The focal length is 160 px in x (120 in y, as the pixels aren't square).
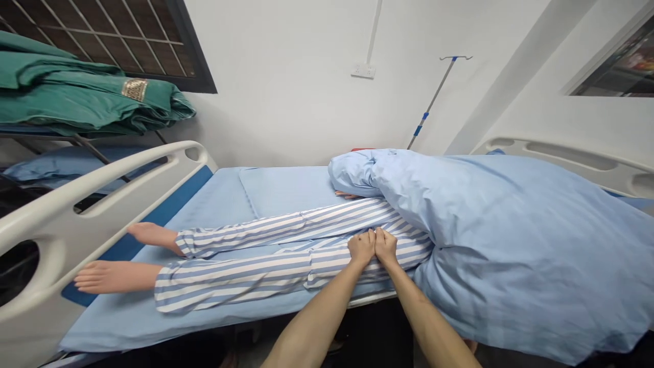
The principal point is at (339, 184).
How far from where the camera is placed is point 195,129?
127.5 centimetres

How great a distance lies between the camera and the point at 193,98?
3.917 feet

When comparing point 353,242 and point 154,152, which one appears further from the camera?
point 154,152

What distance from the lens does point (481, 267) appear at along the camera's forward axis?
31.0cm

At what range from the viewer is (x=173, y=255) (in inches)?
19.61

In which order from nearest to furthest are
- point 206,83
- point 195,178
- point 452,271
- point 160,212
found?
point 452,271 → point 160,212 → point 195,178 → point 206,83

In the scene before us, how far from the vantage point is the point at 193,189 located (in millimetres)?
747

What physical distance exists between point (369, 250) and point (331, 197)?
0.444m

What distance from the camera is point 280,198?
0.758 metres

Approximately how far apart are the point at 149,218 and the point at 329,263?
0.625 meters

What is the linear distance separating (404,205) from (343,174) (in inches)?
13.24

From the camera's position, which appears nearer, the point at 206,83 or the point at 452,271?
the point at 452,271

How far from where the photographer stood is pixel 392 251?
0.411 metres

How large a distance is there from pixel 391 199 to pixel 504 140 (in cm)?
141.1

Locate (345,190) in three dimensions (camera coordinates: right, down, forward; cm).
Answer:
(3.2, 3.9, 80.2)

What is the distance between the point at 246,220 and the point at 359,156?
600 mm

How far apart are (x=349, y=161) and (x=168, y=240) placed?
2.280ft

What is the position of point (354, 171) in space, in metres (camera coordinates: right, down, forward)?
(0.065, -0.076, 0.681)

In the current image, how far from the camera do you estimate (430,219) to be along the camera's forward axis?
0.423 meters

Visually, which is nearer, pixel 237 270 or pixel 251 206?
pixel 237 270

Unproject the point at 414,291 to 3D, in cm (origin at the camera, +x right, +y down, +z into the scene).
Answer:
(16.2, 30.3, 34.2)

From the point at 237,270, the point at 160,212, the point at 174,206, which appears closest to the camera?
the point at 237,270

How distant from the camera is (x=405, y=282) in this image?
1.155 ft
